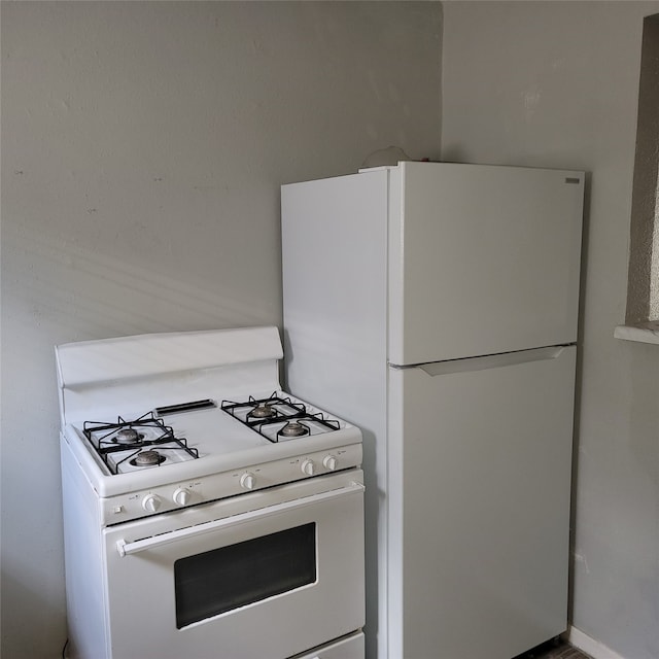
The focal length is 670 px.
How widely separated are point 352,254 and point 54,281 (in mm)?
896

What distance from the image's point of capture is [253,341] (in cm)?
227

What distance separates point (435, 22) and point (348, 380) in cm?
154

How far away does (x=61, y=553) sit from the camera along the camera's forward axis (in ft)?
6.85

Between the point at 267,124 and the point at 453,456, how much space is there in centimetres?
128

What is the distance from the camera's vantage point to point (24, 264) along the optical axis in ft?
6.37

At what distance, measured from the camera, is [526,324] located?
2033 millimetres

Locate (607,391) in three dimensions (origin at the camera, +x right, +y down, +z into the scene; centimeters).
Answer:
(90, 20, 215)

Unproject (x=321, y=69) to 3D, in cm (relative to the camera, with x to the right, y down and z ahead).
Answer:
(-3, -94, 240)

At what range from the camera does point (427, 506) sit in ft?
6.27

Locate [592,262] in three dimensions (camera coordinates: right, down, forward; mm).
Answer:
(854, -219, 2162)

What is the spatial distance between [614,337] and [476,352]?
49cm

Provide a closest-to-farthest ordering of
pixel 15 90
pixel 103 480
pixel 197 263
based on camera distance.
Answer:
pixel 103 480, pixel 15 90, pixel 197 263

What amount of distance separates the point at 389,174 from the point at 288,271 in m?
0.66

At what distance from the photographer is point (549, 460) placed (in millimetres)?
2156

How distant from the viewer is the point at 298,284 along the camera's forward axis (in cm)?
227

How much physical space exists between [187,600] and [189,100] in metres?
1.50

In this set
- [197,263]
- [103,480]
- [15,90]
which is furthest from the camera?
[197,263]

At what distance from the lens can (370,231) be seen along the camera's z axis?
1870 mm

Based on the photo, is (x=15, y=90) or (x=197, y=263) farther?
(x=197, y=263)

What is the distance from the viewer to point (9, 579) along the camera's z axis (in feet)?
6.63

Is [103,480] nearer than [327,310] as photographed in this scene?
Yes
